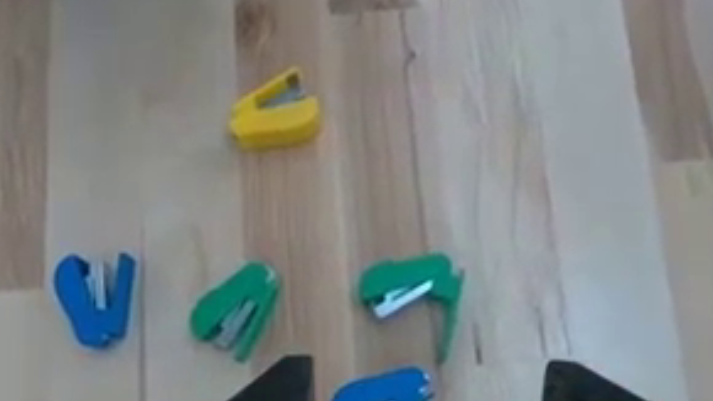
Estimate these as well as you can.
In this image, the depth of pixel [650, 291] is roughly 32 centimeters.
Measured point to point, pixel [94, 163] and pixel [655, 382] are 26 centimeters apart.
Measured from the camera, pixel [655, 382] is 31 centimeters away.
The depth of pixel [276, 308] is 33 centimeters.
